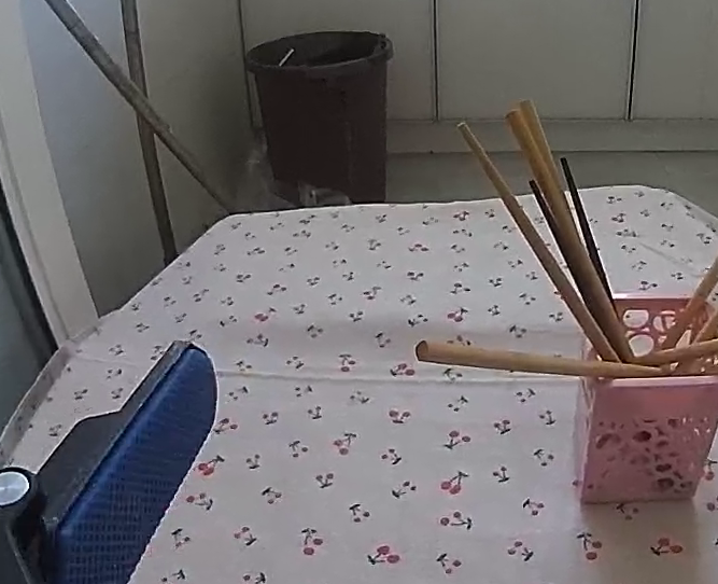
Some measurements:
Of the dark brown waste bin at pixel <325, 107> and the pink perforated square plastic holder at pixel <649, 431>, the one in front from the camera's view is the pink perforated square plastic holder.
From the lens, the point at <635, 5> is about 112.3 centimeters away.
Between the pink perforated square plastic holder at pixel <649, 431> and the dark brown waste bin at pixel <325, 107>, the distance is 84.7 centimeters.
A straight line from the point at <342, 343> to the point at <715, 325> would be 26.9 centimeters long.
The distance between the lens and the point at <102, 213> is 81.5 centimeters.
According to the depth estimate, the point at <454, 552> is 34.1 centimeters from the camera.
